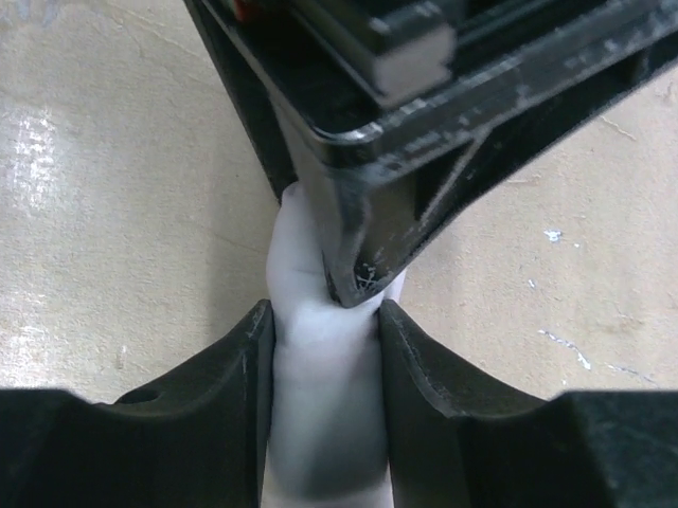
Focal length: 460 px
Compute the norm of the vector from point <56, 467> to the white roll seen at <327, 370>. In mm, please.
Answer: Close to 94 mm.
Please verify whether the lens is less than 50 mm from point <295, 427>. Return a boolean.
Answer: false
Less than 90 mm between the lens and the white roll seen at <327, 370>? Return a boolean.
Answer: false
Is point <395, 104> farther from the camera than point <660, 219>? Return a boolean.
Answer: false
